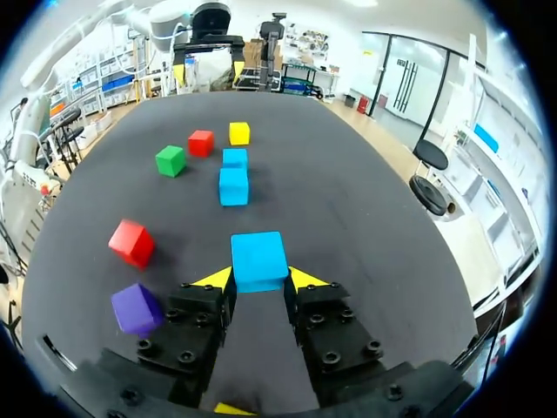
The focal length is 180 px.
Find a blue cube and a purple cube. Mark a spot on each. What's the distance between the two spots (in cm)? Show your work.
Blue cube: at (259, 266), depth ~ 9.0 cm
Purple cube: at (137, 313), depth ~ 8.5 cm
Offset in the image plane ~ 9.4 cm
Depth offset = 9.0 - 8.5 = 0.5 cm
Straight-line distance = sqrt(offset in the image plane**2 + depth offset**2) = sqrt(9.4**2 + 0.5**2) = 9.4 cm
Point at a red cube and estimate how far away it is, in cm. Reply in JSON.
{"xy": [202, 139], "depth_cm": 24.7}
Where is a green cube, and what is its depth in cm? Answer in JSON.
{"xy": [171, 158], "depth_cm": 20.8}
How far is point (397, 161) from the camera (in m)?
2.143
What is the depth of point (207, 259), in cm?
15.5
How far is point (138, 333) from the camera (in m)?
0.082
